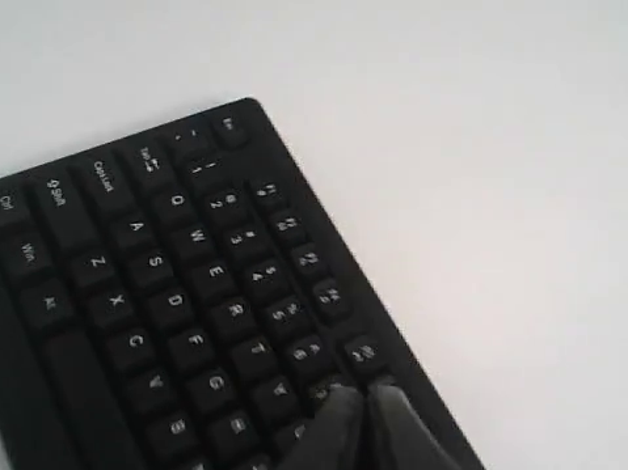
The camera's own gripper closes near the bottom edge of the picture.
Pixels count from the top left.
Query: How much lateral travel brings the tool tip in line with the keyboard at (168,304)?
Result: left 7.2 cm
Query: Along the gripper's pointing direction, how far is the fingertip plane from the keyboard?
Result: approximately 13.0 cm
